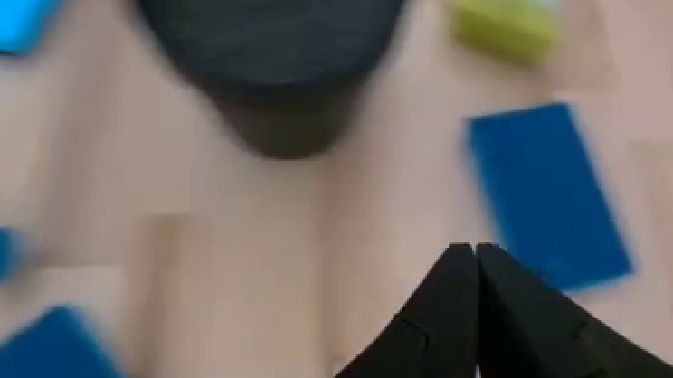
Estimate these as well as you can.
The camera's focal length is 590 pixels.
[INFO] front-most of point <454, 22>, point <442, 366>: Point <442, 366>
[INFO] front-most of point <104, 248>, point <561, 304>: Point <561, 304>
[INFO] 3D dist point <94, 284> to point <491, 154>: 20.7 cm
